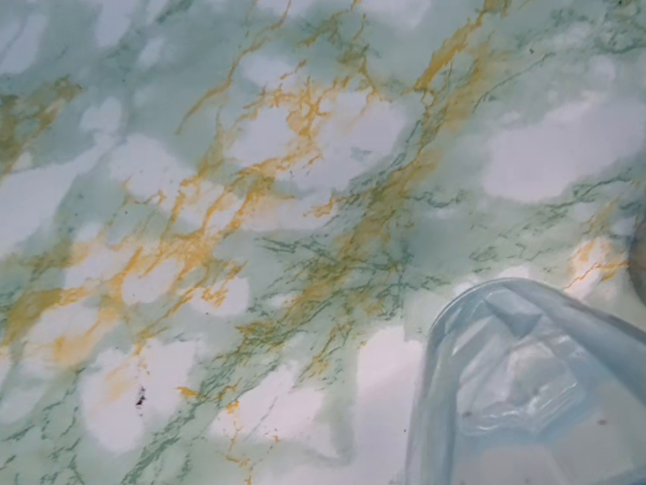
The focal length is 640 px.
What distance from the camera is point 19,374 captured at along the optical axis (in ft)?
1.034

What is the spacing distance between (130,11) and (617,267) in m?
0.261

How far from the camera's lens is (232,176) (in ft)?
1.035

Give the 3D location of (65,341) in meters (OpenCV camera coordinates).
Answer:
(-0.118, 0.044, 0.315)

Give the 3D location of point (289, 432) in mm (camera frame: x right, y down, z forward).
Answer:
(-13, 83, 298)

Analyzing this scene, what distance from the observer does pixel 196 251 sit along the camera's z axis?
31.3cm

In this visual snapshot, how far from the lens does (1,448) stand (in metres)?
0.312

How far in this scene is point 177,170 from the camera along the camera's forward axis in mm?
319

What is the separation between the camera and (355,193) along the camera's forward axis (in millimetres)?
308

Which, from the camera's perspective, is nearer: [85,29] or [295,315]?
[295,315]

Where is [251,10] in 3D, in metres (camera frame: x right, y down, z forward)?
(-0.032, -0.104, 0.324)

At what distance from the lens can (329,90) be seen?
0.315m

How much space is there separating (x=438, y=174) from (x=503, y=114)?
0.136ft

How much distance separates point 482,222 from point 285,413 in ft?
0.410

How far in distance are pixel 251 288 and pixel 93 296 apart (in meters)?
0.075

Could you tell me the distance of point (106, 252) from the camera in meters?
0.318

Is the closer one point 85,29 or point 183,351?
point 183,351

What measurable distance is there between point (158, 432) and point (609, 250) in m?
0.226

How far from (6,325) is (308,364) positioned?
0.469 ft

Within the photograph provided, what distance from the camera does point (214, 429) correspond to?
30.2 centimetres
